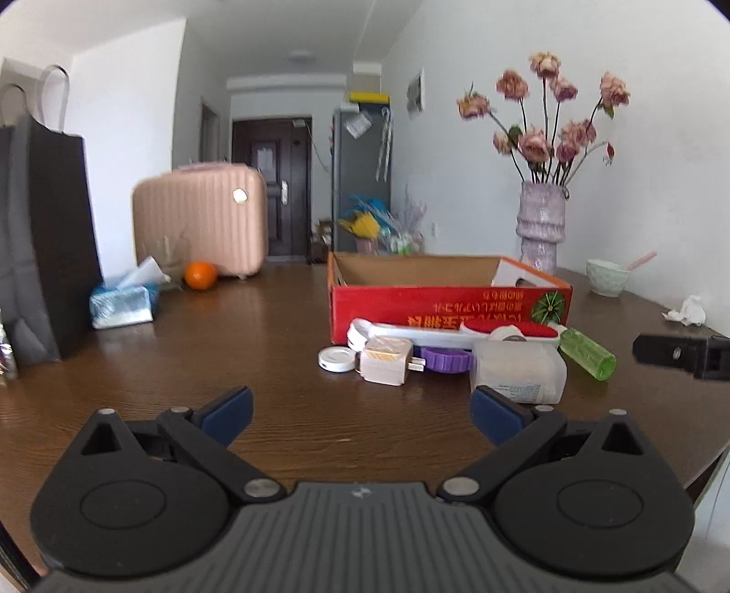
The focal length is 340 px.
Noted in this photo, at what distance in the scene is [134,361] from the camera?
33.0 cm

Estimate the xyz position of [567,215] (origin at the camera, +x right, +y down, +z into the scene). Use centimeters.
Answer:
(65.1, -28.4, 91.7)

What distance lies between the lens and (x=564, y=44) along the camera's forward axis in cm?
72.8

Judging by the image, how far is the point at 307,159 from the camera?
15.098ft

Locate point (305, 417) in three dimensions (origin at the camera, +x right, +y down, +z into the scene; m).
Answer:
(-0.047, 0.090, 0.262)

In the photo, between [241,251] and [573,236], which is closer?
[241,251]

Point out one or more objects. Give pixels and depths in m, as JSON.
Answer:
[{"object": "cream power adapter", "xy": [384, 367], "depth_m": 0.309}, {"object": "pale bowl", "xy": [607, 276], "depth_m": 0.608}, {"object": "dark wooden table", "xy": [227, 365], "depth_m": 0.342}, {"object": "red cardboard box", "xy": [450, 303], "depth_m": 0.389}, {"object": "white round lid", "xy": [336, 360], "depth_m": 0.340}, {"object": "tissue pack", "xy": [122, 303], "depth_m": 0.420}]

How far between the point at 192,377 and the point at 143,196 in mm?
501

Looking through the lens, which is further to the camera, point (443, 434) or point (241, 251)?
point (241, 251)

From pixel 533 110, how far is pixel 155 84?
2903 millimetres

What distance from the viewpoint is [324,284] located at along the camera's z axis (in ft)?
2.153

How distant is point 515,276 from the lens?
1.822 feet

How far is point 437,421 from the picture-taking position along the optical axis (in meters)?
0.259

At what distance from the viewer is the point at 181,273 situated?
607 mm

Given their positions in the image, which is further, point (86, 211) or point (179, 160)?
point (179, 160)

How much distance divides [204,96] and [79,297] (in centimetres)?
367.1

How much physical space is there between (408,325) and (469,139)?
1553mm

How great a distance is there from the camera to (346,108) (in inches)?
114.28
